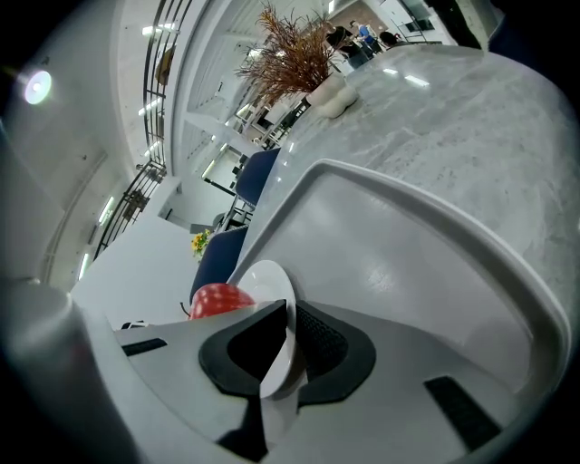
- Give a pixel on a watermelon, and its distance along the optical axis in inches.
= not in frame
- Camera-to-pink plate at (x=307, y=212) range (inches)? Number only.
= can't see any pink plate
- Could you work out the distance between the plate at (x=267, y=276) and the spot at (x=410, y=201) (inches)? Number only.
= 5.8
